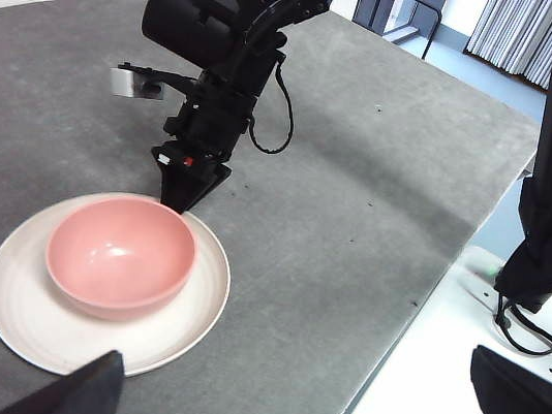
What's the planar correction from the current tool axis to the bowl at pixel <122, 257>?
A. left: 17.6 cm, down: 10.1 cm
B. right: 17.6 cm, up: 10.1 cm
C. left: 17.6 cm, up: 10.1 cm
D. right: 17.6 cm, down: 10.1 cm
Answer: A. left: 17.6 cm, down: 10.1 cm
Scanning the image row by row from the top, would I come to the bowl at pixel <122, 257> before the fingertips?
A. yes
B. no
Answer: A. yes
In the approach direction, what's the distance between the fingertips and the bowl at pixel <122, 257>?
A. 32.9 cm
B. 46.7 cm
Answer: A. 32.9 cm
